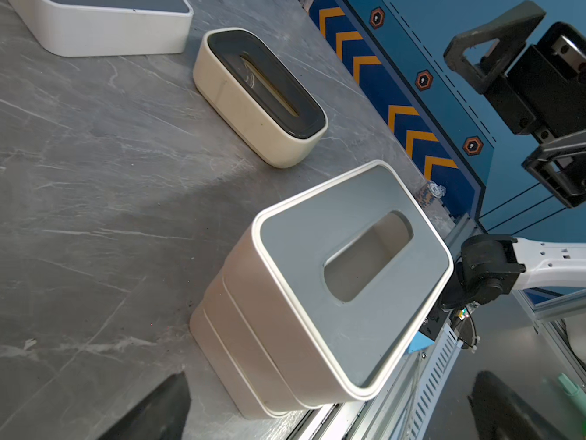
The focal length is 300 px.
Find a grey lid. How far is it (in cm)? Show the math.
Pixel: (308, 231)
Endpoints: (319, 193), (405, 327)
Size in the image = sqrt((405 - 319)^2 + (327 - 193)^2) = 159 px
True size: about 11.0 cm
Depth = focal length * true size / size in the image = 300 * 11.0 / 159 = 20.8 cm
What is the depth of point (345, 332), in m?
0.179
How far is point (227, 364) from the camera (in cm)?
26.2
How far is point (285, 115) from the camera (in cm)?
42.0
